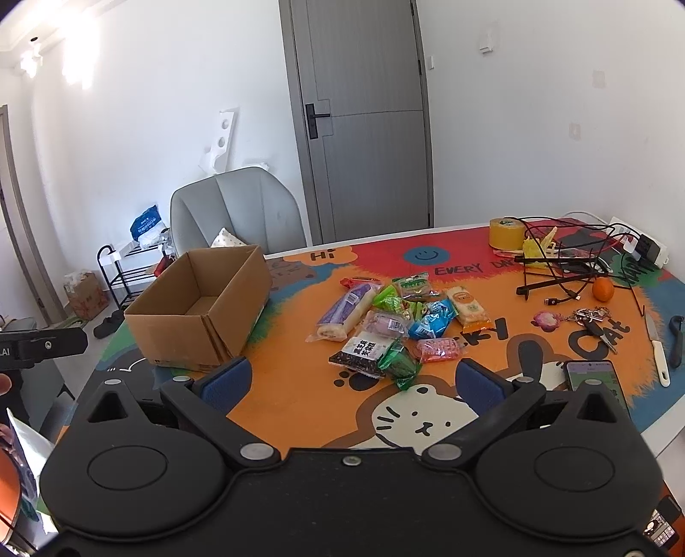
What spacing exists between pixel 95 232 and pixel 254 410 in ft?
8.012

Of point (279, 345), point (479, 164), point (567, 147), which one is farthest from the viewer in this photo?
point (479, 164)

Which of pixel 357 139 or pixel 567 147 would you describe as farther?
pixel 357 139

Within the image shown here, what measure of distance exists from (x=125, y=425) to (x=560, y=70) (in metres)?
1.116

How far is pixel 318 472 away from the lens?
0.051 meters

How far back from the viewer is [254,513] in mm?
40

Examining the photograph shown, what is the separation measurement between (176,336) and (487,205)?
4.538 ft

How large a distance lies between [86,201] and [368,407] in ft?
8.341

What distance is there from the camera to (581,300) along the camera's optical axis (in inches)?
16.45

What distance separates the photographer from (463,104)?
1.336 meters

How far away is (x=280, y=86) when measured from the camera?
1.626 meters

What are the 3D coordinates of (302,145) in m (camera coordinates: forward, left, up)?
(1.819, 0.300, 0.840)

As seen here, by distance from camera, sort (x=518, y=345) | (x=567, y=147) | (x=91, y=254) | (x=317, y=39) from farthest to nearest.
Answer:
(x=91, y=254), (x=317, y=39), (x=567, y=147), (x=518, y=345)

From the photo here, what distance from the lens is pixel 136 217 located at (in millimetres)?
1855

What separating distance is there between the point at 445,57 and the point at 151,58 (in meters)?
1.796

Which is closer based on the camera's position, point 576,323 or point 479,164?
point 576,323

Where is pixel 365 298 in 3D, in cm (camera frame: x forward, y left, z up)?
(46.5, -2.0, -2.3)

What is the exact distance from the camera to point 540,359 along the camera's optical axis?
0.337 m

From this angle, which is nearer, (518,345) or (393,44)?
(518,345)

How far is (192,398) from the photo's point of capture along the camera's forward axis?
0.245ft

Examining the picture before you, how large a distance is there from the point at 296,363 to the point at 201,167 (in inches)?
68.35

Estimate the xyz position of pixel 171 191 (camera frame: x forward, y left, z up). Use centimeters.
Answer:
(182.2, 120.2, 60.5)

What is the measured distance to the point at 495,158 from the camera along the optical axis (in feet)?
3.903
